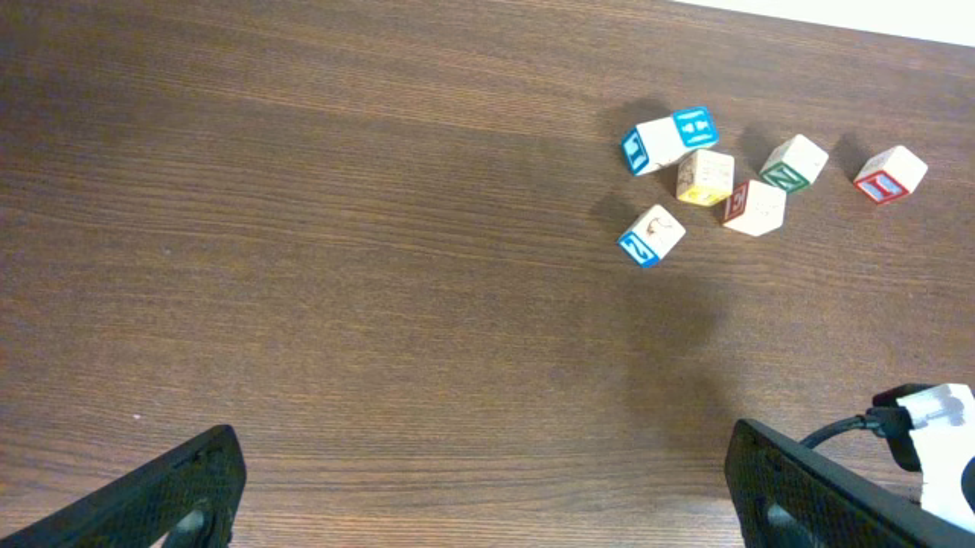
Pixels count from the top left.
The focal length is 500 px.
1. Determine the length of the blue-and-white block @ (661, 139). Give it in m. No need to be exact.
0.07 meters
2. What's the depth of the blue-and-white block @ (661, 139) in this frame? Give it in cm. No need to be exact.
37 centimeters
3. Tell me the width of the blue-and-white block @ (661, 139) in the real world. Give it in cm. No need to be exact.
3 centimeters
